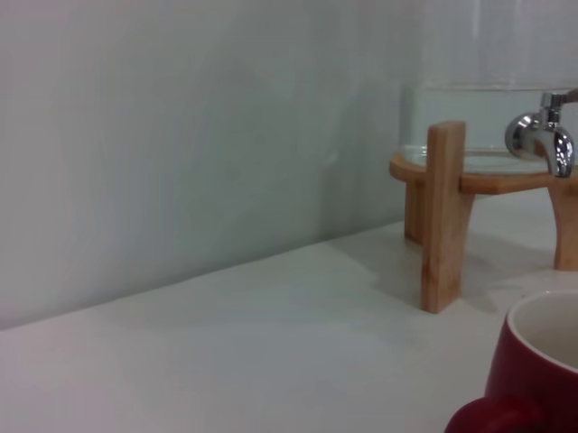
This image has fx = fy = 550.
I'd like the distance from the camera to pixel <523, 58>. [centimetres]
43
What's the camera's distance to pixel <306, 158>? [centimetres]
54
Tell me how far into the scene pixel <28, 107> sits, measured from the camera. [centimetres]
39
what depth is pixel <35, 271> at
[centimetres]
42
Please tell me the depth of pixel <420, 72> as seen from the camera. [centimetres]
59
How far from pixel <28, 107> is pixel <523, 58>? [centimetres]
37
